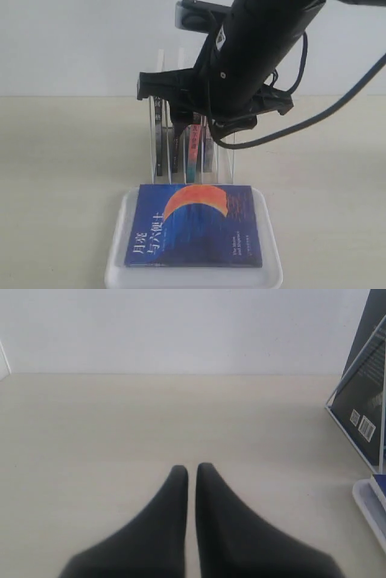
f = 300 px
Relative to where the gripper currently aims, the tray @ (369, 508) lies 201 mm right and 143 mm down.
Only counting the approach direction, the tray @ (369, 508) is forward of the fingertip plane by 184 mm.
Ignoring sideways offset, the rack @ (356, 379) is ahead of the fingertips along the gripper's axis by 350 mm.
